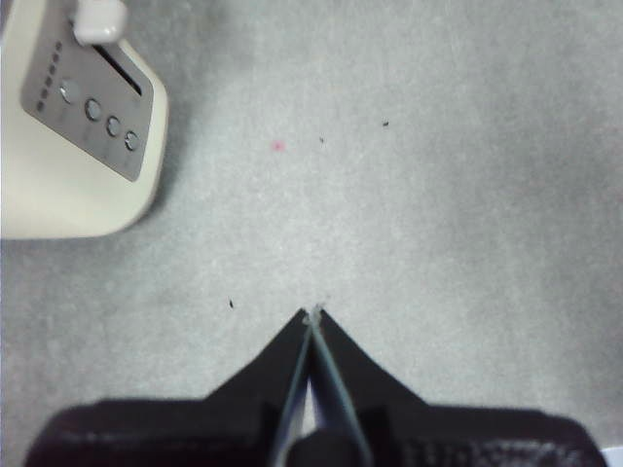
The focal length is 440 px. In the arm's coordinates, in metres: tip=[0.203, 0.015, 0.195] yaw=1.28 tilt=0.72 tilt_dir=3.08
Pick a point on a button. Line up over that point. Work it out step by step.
Button: at (69, 91)
Going straight down, the gripper lands at: (367, 352)
Offset right in the picture ~ -0.156 m
Offset up in the picture ~ 0.136 m
Picture right, in the arm's axes = (cos(yaw), sin(yaw)) = (cos(1.28), sin(1.28)) = (0.287, 0.958)
Picture up, in the arm's axes = (-sin(yaw), cos(yaw)) = (-0.958, 0.287)
Move = offset right * picture right + offset up * picture up = -0.156 * (0.287, 0.958) + 0.136 * (-0.958, 0.287) = (-0.175, -0.110) m
Goal = tip + move = (0.203, 0.015) + (-0.175, -0.110) = (0.028, -0.095) m
Length of the move = sqrt((-0.175)**2 + (-0.110)**2) = 0.207 m
Lined up already (within 0.02 m)? 0.207 >= 0.02, so no
